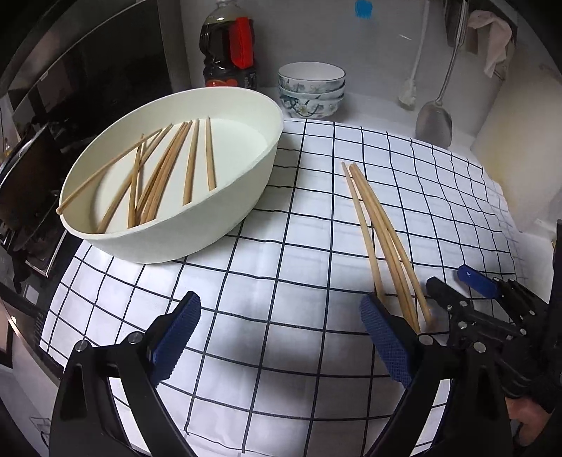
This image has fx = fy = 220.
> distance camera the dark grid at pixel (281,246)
Looks like 210 mm.
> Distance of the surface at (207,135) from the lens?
Looks like 276 mm.
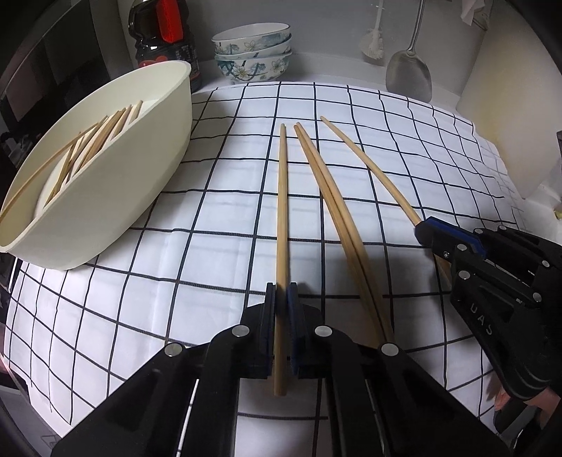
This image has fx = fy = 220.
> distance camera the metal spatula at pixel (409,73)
Looks like 222 mm.
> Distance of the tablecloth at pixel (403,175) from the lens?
Looks like 182 mm.
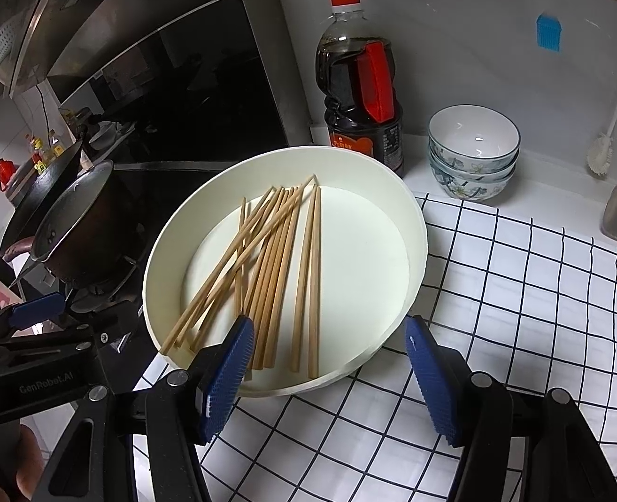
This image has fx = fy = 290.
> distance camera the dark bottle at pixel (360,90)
Looks like 287 mm.
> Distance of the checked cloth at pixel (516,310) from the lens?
Looks like 238 mm.
